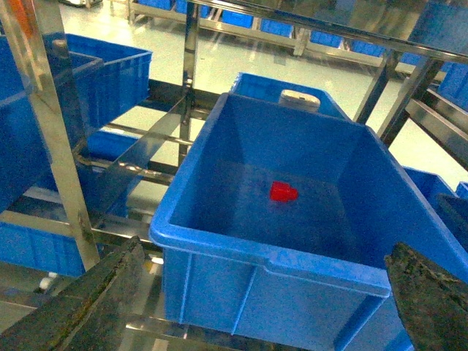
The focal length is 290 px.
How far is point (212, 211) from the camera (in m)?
0.582
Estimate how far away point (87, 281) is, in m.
0.074
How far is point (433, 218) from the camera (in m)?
0.388
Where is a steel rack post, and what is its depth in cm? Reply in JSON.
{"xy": [55, 131], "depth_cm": 36.0}
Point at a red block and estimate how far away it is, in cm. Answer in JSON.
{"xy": [282, 191], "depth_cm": 64.0}
